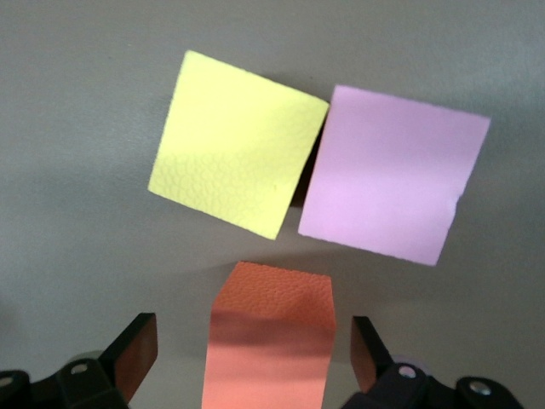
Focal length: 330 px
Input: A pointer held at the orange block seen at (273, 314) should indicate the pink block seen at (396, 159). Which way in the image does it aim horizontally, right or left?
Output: right
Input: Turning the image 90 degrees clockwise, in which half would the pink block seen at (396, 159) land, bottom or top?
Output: bottom
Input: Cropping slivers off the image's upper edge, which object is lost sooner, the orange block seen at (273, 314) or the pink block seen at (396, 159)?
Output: the pink block
